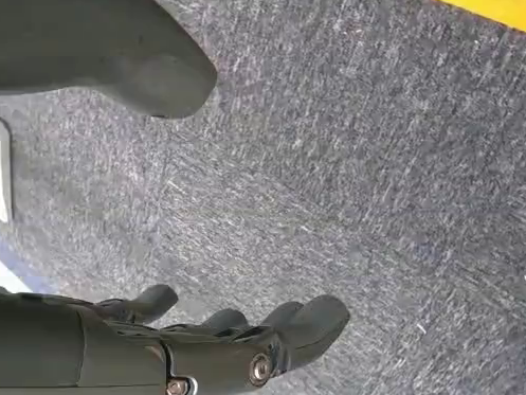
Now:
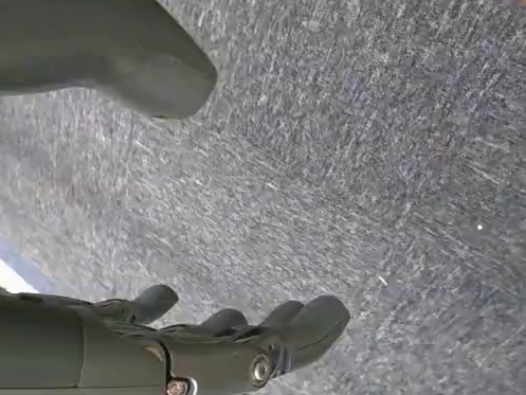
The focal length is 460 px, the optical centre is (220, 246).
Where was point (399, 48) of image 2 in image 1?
[439, 96]
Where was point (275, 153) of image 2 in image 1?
[310, 196]
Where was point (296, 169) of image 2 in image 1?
[331, 213]
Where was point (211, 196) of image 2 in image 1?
[243, 237]
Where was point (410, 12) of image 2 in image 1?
[451, 61]
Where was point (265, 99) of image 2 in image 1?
[299, 142]
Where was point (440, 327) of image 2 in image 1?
[484, 379]
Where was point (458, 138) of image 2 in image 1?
[503, 186]
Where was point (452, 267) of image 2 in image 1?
[496, 317]
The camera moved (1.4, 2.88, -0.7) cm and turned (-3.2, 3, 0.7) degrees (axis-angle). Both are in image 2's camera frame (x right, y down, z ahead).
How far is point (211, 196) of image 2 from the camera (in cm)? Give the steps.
Same point in image 1: (243, 237)
Lens distortion: small
With the camera's turn undone = (243, 237) rotated by (3.2, -3, -0.7) degrees = (219, 211)
Disparity in y = 211 - 196 = 15 px
Pixels from centre = 211 - 246 = -35 px
Depth = (focal length * move down - pixels from centre * move ahead) / disparity = (460 * 2.88 - (-35) * (-0.7)) / 15 = (1324.8 - 24.5) / 15 = 1300.3 / 15 = 86.7 cm
